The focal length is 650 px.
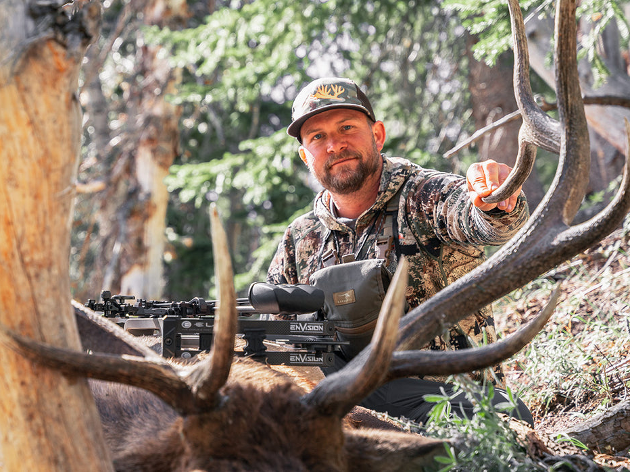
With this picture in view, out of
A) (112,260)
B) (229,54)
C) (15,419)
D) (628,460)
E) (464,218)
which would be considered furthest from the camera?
(112,260)

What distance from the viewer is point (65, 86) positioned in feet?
6.87

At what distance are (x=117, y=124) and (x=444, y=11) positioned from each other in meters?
6.97

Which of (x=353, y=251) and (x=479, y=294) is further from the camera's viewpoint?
(x=353, y=251)

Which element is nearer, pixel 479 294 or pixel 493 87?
pixel 479 294

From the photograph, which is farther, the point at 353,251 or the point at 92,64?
the point at 92,64

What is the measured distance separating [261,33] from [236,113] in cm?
391

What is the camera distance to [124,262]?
10158 millimetres

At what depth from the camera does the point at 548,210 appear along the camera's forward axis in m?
2.53

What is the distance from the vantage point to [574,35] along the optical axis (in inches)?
97.5

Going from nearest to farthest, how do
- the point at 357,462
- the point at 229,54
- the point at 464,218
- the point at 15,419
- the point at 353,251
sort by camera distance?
the point at 15,419
the point at 357,462
the point at 464,218
the point at 353,251
the point at 229,54

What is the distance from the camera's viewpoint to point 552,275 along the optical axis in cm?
597

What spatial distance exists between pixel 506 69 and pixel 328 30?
2291 millimetres

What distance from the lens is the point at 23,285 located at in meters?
2.00

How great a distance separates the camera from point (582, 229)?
2427mm

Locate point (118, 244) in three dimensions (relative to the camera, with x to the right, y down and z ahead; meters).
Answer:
(-3.06, 0.14, 10.07)

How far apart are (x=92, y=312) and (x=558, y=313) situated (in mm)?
3813

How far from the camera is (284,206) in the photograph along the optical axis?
11.1m

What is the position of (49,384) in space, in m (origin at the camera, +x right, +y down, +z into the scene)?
(-0.83, 0.46, 2.01)

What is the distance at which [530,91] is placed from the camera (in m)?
3.00

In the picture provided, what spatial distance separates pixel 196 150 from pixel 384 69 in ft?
13.5

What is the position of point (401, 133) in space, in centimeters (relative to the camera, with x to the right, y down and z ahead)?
(166, -197, 1240)

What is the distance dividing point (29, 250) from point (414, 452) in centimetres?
153
